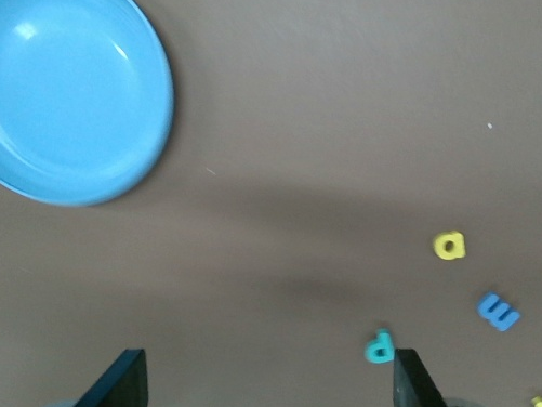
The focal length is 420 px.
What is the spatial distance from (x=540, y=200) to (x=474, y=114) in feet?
0.329

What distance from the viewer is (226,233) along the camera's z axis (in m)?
0.395

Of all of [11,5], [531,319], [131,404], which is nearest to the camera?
[131,404]

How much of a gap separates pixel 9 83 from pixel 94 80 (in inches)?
3.02

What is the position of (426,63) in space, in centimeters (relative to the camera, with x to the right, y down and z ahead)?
(13.1, -11.8, 34.3)

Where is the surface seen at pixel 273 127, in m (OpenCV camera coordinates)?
(0.002, -0.067, 0.368)

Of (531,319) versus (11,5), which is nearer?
(11,5)

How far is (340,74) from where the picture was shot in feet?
1.155

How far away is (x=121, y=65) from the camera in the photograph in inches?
14.23

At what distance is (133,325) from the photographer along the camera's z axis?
1.399ft

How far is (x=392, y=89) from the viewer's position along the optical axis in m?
0.350

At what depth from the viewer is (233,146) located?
0.376m

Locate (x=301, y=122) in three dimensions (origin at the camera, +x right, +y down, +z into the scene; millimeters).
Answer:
(27, -70, 365)

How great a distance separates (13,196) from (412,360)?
0.401 metres

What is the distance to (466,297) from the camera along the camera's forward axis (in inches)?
15.20

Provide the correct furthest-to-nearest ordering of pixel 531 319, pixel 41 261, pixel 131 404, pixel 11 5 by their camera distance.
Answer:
pixel 41 261
pixel 531 319
pixel 11 5
pixel 131 404

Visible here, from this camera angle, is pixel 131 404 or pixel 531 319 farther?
pixel 531 319

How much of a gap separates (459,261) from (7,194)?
1.406ft

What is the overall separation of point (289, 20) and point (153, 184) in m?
0.188

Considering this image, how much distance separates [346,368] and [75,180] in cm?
31.2

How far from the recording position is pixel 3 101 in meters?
0.379

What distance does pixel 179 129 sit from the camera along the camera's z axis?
0.377 m
